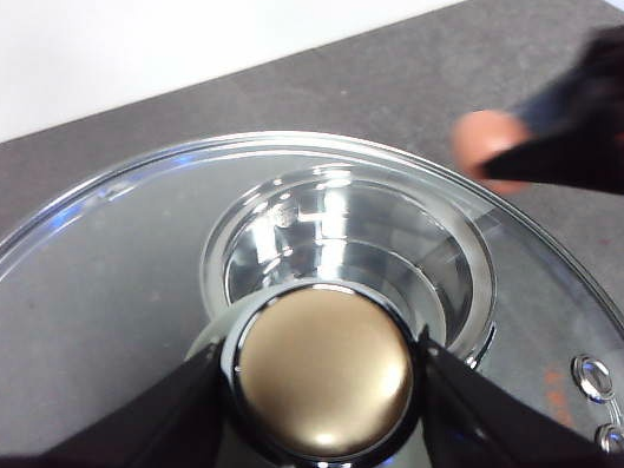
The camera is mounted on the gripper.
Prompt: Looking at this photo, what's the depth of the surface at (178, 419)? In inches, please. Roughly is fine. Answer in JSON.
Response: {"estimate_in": 4}

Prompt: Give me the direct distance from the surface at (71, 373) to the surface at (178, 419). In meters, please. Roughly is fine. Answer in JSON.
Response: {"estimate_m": 0.43}

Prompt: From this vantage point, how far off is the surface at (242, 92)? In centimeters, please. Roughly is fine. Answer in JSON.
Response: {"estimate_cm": 84}

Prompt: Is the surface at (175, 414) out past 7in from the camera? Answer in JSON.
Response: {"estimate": false}

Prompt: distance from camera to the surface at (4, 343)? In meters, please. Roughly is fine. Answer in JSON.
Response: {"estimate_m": 0.48}

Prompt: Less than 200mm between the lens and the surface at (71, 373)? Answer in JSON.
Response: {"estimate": false}

